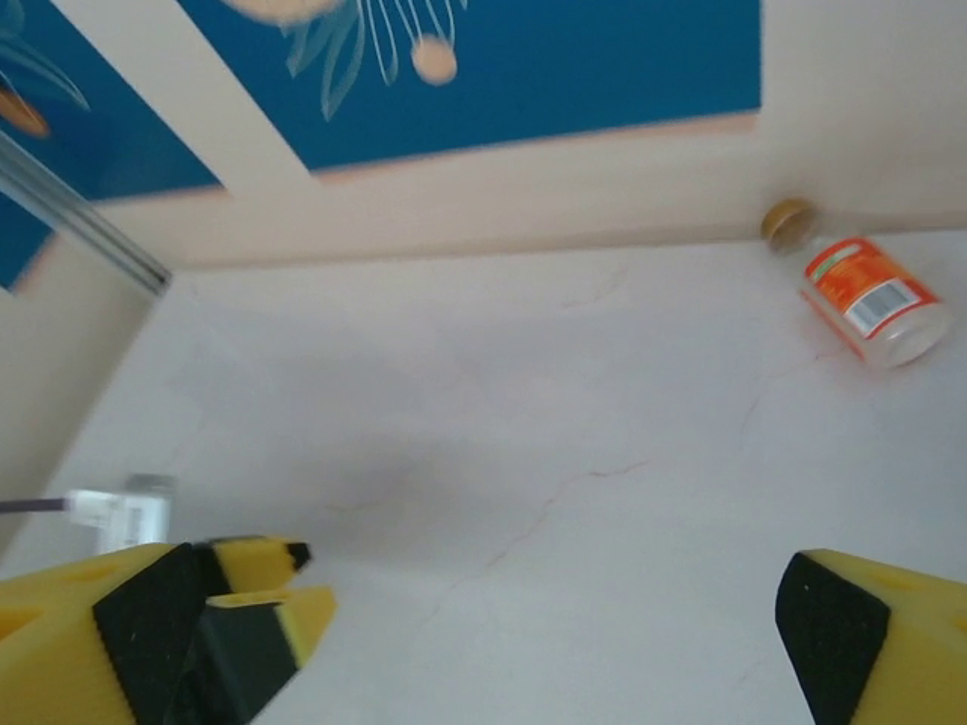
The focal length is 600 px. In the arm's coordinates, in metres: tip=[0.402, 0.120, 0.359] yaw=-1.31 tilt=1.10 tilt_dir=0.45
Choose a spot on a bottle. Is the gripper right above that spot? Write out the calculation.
Bottle: at (874, 302)
Where the gripper would land: (682, 714)
Error right in the image ≈ 0.169 m
Error up in the image ≈ 0.228 m
Image right, in the arm's axes = (cos(yaw), sin(yaw)) = (cos(-1.31), sin(-1.31)) = (0.258, -0.966)
Image up, in the arm's axes = (-sin(yaw), cos(yaw)) = (0.966, 0.258)
Move = error right × image right + error up × image up = 0.169 × (0.258, -0.966) + 0.228 × (0.966, 0.258) = (0.264, -0.104) m
New position = tip + move = (0.402, 0.120) + (0.264, -0.104) = (0.666, 0.016) m
Distance to move = √(0.264² + (-0.104)²) = 0.284 m
Lined up (within 0.02 m)? 0.284 ≥ 0.02, so no
